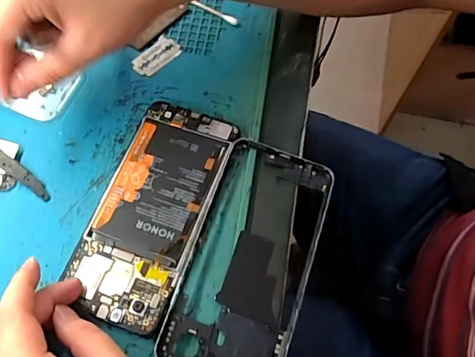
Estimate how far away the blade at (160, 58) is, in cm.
37.5
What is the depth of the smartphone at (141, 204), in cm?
31.6
